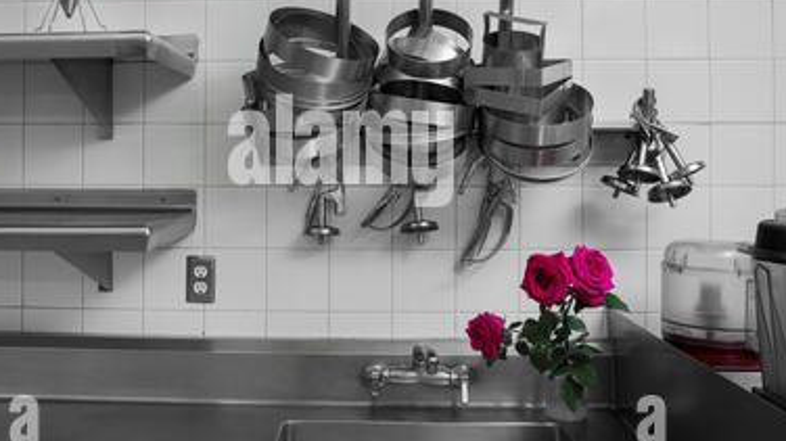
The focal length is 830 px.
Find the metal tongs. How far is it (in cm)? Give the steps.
Position in the image: (490, 212)
Endpoints: (483, 262), (492, 164)
Size in the image = sqrt((492 - 483)^2 + (262 - 164)^2) = 98 px
Actual size ≈ 22.4 cm
Depth = focal length * actual size / size in the image = 830 * 22.4 / 98 = 189.7 cm
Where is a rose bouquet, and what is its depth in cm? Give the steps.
Position in the image: (555, 320)
Endpoints: (532, 364), (592, 249)
Size in the image = sqrt((592 - 532)^2 + (364 - 249)^2) = 130 px
Actual size ≈ 26.1 cm
Depth = focal length * actual size / size in the image = 830 * 26.1 / 130 = 166.6 cm
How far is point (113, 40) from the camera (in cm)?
159.9
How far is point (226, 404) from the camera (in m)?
1.90
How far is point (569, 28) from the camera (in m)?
1.92
